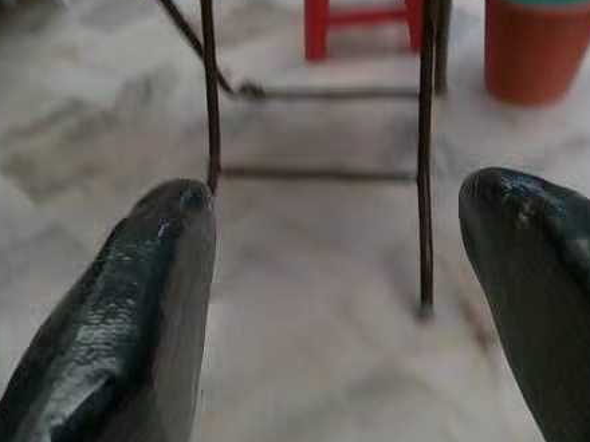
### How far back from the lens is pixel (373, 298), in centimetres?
~97.6 centimetres

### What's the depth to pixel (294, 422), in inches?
~34.1 inches

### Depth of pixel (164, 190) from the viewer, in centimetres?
~8.7 centimetres

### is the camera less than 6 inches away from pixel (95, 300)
Yes

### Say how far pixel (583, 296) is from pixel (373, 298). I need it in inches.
~36.5 inches

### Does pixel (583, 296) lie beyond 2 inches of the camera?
Yes

